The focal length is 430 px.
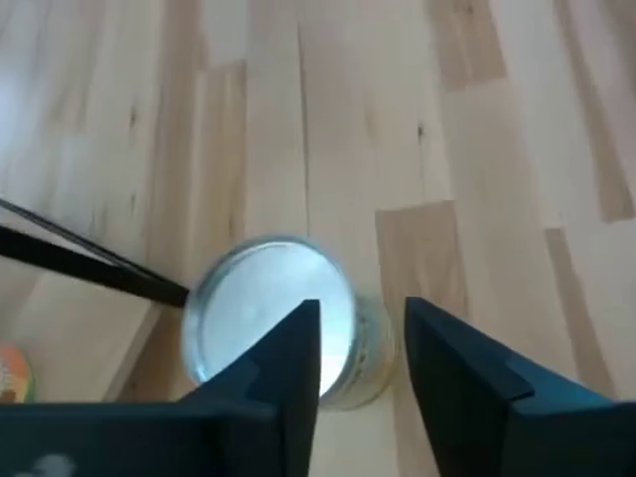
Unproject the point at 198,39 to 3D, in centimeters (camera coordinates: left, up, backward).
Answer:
(10.1, 16.7, -36.0)

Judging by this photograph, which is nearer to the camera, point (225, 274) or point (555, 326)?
point (225, 274)

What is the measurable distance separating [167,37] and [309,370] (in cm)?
37.6

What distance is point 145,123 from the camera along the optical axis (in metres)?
0.348

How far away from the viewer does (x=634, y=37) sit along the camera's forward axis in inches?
9.78

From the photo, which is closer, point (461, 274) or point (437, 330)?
point (437, 330)

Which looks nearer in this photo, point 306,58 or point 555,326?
point 555,326

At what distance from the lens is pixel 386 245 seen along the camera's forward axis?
0.257 m

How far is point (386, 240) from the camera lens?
258 millimetres

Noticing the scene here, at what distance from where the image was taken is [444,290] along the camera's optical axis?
239mm

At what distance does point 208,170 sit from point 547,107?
226 mm

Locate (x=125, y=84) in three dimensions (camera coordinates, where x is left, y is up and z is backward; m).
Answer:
(0.166, 0.133, -0.370)

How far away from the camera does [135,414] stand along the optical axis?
0.035 m

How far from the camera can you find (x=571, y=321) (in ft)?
0.705

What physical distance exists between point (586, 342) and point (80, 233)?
347mm

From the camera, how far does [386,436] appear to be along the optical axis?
0.741ft

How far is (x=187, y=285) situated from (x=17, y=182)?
0.210 m

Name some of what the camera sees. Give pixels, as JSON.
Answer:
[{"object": "loose can", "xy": [270, 325]}]
